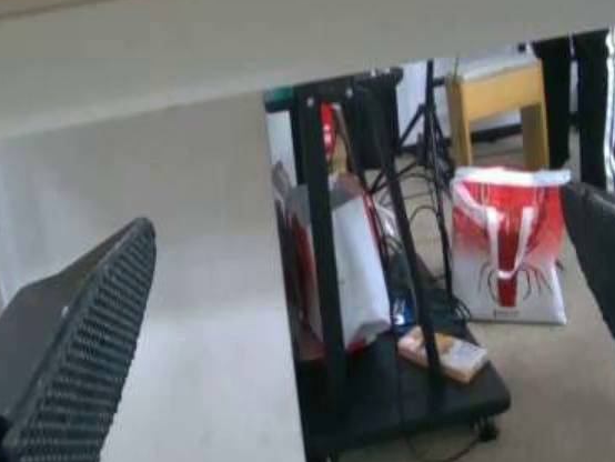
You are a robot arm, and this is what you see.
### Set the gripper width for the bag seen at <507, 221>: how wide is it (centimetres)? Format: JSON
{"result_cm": 25.9}

